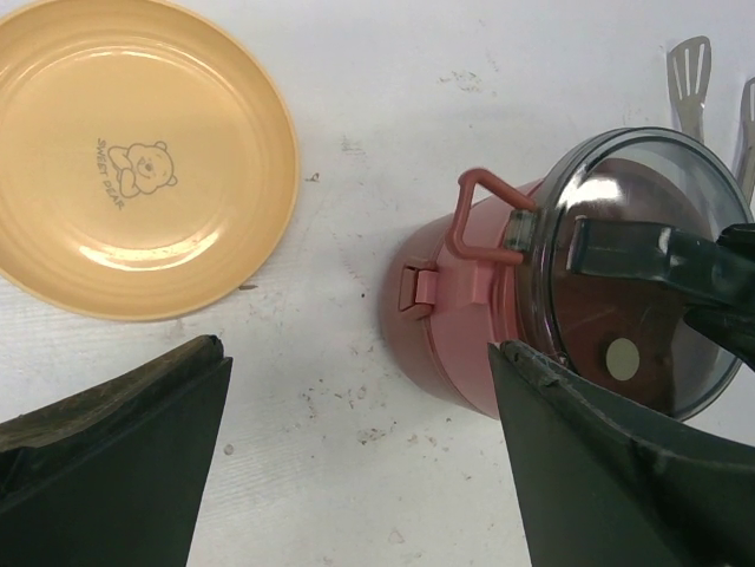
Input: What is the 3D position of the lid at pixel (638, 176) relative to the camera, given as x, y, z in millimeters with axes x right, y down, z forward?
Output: (124, -54, 241)
